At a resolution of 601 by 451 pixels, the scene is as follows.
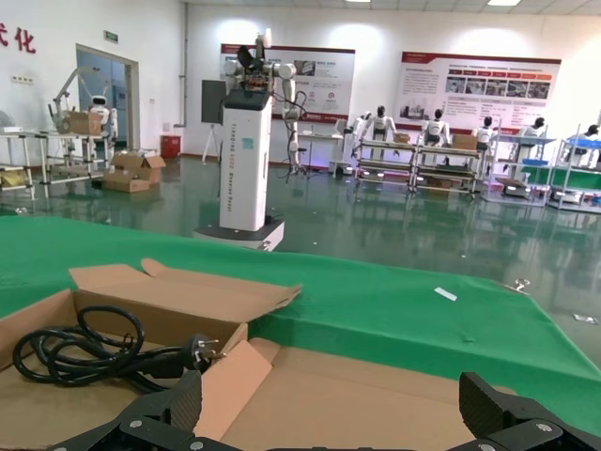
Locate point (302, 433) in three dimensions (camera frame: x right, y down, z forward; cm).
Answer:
(0.0, 18.9, 33.6)

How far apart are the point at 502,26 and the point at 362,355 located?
6988 millimetres

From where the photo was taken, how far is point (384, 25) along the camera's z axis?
6067 millimetres

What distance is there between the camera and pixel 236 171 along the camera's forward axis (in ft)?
8.287

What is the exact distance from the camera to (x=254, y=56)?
8.331 ft

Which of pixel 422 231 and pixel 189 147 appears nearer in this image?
pixel 422 231

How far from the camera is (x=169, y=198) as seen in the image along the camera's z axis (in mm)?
4526

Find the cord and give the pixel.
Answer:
(85, 352)

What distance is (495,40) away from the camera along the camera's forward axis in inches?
228.57

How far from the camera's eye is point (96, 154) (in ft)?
17.111

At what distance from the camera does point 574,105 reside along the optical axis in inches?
226.06

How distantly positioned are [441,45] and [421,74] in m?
0.539

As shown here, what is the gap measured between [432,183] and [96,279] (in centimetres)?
603.2

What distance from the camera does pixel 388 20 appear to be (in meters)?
6.037

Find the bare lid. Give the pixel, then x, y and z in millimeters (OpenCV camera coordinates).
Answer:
(376,396), at (81, 185, 402)

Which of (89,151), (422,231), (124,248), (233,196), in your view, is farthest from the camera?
(89,151)

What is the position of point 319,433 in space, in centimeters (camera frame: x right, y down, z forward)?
(1.6, 19.0, 33.8)

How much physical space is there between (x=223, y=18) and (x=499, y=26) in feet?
15.174

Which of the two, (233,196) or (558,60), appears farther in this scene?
(558,60)
